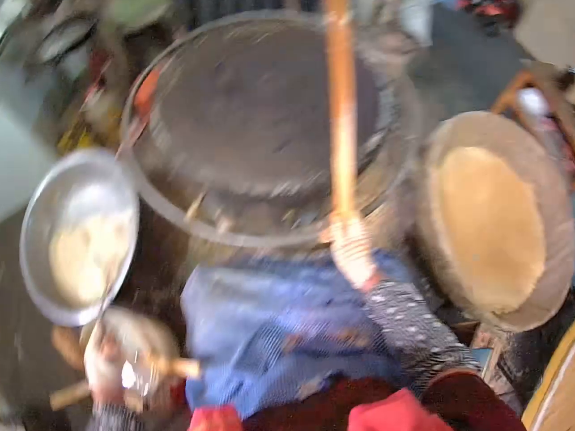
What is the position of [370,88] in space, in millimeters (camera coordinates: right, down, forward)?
(232, -351, 684)

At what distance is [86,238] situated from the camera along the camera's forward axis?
2.294 ft

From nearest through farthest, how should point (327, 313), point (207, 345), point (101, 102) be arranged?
point (207, 345), point (327, 313), point (101, 102)

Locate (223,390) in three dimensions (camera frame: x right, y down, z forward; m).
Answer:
(-0.120, 0.328, 0.427)

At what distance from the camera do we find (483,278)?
0.575 metres

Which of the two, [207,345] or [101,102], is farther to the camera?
[101,102]

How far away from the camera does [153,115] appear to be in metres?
0.611

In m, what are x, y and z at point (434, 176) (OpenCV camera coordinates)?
(0.380, -0.096, 0.633)

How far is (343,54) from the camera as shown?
40.6 cm

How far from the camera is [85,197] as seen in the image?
2.384ft

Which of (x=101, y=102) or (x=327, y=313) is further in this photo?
(x=101, y=102)

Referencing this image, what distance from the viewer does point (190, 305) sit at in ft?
1.839

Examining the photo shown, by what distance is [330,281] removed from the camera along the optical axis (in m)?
0.633

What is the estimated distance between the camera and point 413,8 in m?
1.146

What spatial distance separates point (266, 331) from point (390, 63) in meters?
1.263

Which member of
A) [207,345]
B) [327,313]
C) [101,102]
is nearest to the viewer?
[207,345]

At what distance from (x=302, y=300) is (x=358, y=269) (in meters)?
0.177

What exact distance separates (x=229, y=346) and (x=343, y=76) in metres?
0.529

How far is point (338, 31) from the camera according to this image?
402 mm

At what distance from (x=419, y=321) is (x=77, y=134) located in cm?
141.7

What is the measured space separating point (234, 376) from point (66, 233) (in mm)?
738

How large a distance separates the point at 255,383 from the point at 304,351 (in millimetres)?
108
